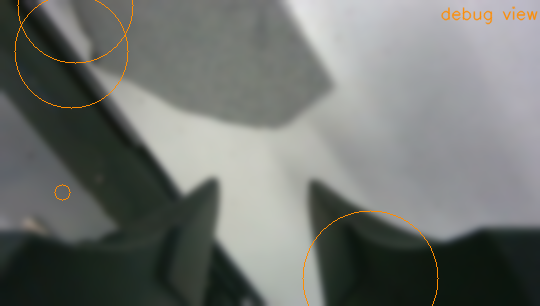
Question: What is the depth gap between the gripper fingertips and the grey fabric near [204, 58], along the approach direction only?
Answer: ~119 millimetres

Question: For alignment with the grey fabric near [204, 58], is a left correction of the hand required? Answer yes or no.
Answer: Yes

